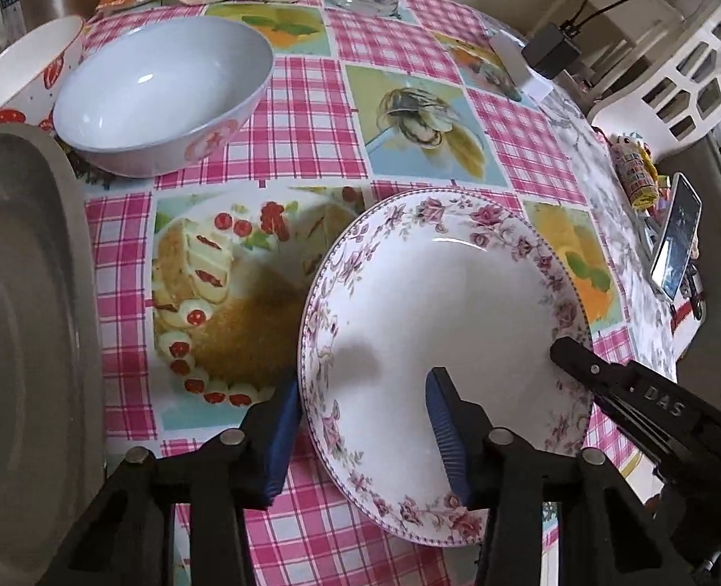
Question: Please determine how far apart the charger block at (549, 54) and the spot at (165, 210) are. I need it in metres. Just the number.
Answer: 0.408

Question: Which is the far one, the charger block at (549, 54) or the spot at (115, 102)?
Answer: charger block at (549, 54)

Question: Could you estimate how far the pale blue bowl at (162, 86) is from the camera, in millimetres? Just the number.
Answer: 135

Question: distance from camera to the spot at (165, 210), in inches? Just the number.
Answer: 5.6

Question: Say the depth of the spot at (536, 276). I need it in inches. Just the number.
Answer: 7.2

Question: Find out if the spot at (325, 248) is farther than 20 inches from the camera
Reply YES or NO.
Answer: NO

